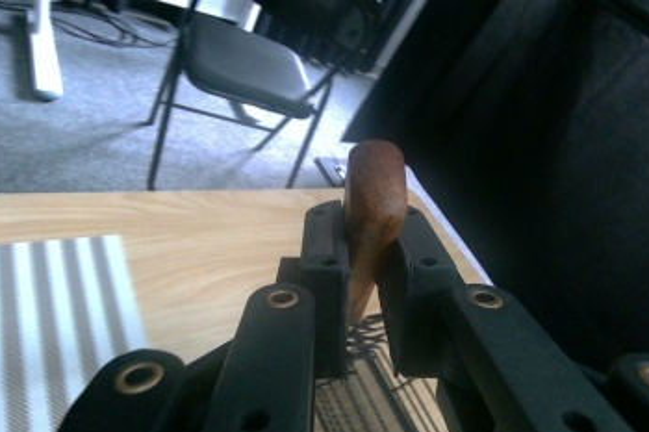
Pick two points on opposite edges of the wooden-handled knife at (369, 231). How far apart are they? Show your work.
Actual size: about 1.1 cm
Edges: (347, 231), (399, 231)
Size in pixels = 399 - 347 = 52 px
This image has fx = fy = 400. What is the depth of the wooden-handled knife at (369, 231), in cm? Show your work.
Distance from the camera = focal length * actual size / size in pixels = 400 * 1.1 / 52 = 8.5 cm
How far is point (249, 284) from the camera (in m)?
0.420
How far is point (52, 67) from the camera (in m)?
1.343
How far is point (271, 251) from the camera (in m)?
0.466
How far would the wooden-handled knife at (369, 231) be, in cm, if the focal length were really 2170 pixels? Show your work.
Distance from the camera = focal length * actual size / size in pixels = 2170 * 1.1 / 52 = 45.9 cm
